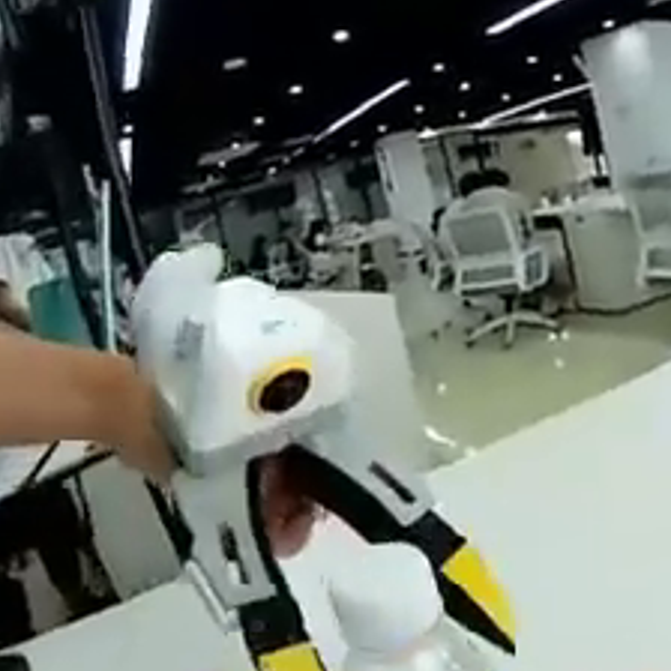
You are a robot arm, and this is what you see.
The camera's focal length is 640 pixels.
The width of the white cap at (387, 603) is 3 cm.
